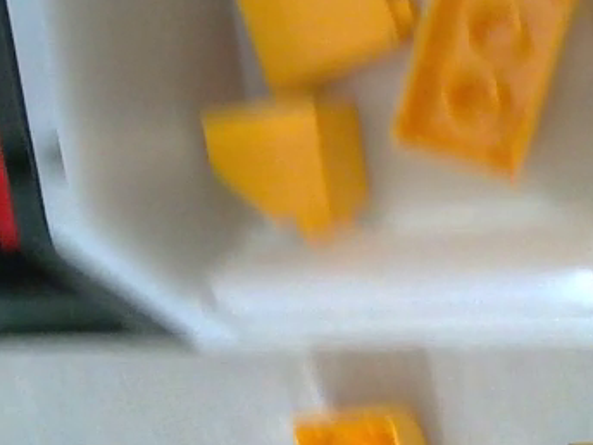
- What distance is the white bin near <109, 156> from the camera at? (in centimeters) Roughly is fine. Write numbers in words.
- fifteen centimetres
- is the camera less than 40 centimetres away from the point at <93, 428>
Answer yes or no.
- yes
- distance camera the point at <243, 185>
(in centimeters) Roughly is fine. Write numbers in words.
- eighteen centimetres
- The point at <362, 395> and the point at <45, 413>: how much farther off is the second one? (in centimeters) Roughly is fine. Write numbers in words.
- six centimetres
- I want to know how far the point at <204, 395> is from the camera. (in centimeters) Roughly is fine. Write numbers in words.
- twenty-three centimetres
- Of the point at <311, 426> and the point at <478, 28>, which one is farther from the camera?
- the point at <311, 426>
